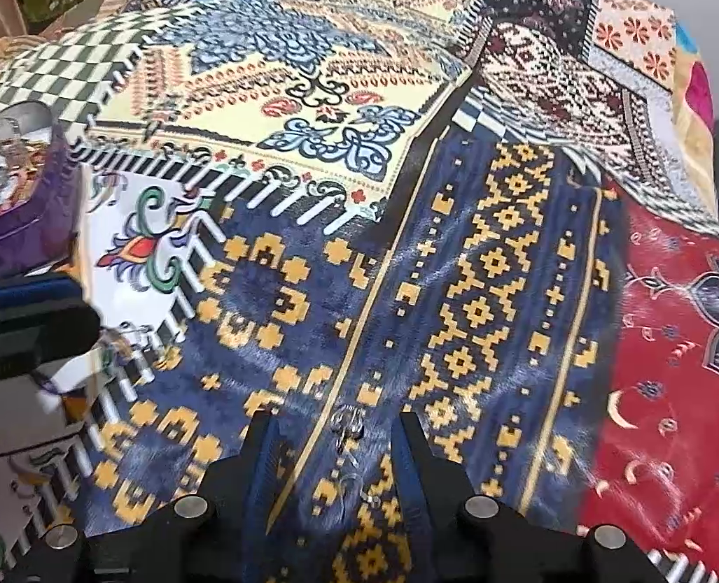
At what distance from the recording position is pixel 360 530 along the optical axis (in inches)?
4.56

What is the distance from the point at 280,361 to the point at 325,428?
0.092 feet

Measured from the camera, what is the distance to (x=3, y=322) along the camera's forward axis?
0.281 ft

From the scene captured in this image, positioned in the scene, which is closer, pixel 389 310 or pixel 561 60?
pixel 389 310

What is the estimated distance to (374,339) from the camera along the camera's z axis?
145mm

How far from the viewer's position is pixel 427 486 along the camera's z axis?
84 millimetres

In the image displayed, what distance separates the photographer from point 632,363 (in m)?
0.126

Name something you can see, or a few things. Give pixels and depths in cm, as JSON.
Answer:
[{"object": "small silver earring", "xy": [348, 421], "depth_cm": 13.7}]

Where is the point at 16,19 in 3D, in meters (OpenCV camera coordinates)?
(-1.320, -1.130, 1.044)

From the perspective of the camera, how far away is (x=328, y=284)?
0.149m

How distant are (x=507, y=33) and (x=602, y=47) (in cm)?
13.5

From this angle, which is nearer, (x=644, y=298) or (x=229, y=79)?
(x=644, y=298)

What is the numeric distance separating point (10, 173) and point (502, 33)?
0.479 m

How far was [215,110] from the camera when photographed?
0.172 m

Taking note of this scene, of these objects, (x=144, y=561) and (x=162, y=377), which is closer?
(x=144, y=561)

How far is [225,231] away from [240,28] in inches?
5.58

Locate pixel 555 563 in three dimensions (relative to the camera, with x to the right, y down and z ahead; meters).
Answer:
(0.037, 0.048, 0.061)

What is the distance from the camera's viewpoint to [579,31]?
1.360 feet
